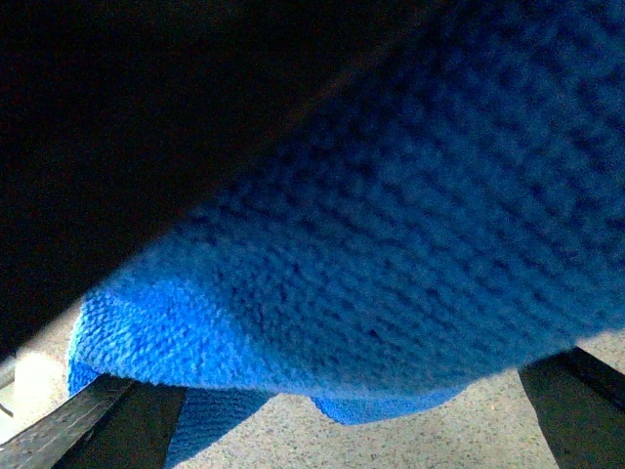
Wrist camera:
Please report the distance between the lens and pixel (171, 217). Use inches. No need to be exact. 2
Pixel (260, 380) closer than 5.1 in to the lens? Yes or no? Yes
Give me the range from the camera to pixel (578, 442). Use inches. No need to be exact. 3
